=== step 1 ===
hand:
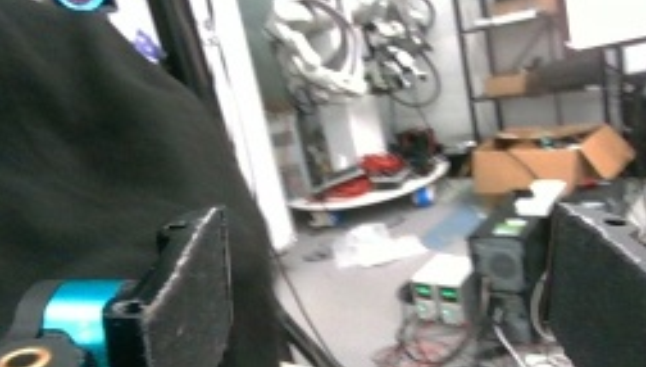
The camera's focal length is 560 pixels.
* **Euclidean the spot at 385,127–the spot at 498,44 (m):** 0.8
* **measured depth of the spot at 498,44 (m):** 3.2
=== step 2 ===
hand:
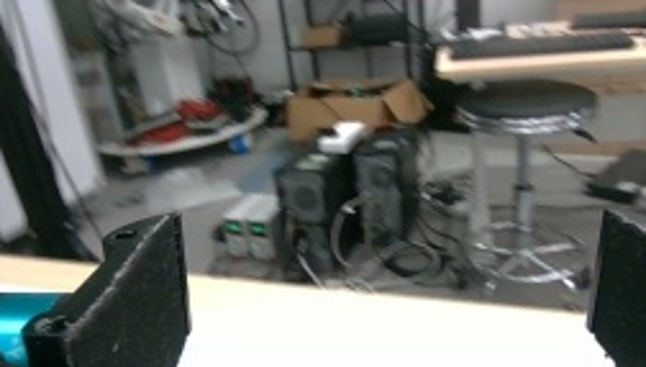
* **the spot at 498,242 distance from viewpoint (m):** 1.8
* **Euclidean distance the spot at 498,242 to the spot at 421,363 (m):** 1.4
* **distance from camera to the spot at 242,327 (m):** 0.5
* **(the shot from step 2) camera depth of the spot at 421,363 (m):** 0.4
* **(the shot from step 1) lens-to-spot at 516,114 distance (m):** 3.2
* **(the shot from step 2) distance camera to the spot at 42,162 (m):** 1.5
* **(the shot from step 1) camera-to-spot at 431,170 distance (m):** 3.1
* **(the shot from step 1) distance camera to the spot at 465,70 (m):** 3.0
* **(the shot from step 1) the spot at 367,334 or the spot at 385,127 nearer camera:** spot at 367,334
